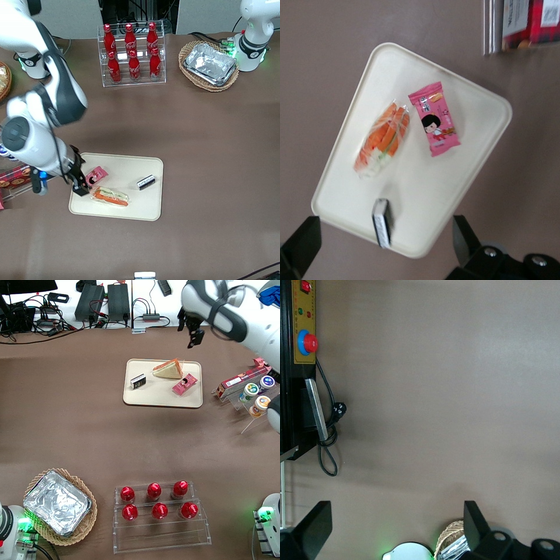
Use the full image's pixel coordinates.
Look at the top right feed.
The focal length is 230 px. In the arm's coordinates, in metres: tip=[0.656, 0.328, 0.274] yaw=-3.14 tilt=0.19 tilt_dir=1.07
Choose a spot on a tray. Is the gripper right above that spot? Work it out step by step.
Tray: pixel (458, 169)
Spot straight below the gripper: (410, 127)
Error right in the image ~ 0.090 m
Error up in the image ~ -0.083 m
Image right, in the arm's axes = (cos(yaw), sin(yaw)) = (cos(-3.14), sin(-3.14)) = (-1.000, -0.002)
Image up, in the arm's axes = (-sin(yaw), cos(yaw)) = (0.002, -1.000)
Move = error right * image right + error up * image up = 0.090 * (-1.000, -0.002) + (-0.083) * (0.002, -1.000) = (-0.090, 0.083) m
Target = tip + move = (0.656, 0.328) + (-0.090, 0.083) = (0.566, 0.411) m
Length of the move = sqrt((-0.090)**2 + 0.083**2) = 0.122 m
Lined up (within 0.02 m)? 0.122 >= 0.02, so no
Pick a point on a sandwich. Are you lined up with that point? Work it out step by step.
Sandwich: pixel (383, 140)
Spot straight below the gripper: (410, 127)
Error right in the image ~ -0.034 m
Error up in the image ~ 0.005 m, after correcting for the viewing angle (in raw pixels, the point is below the landing spot)
Image right, in the arm's axes = (cos(yaw), sin(yaw)) = (cos(-3.14), sin(-3.14)) = (-1.000, -0.002)
Image up, in the arm's axes = (-sin(yaw), cos(yaw)) = (0.002, -1.000)
Move = error right * image right + error up * image up = -0.034 * (-1.000, -0.002) + 0.005 * (0.002, -1.000) = (0.034, -0.005) m
Target = tip + move = (0.656, 0.328) + (0.034, -0.005) = (0.690, 0.323) m
Length of the move = sqrt(0.034**2 + (-0.005)**2) = 0.034 m
Lined up (within 0.02 m)? 0.034 >= 0.02, so no
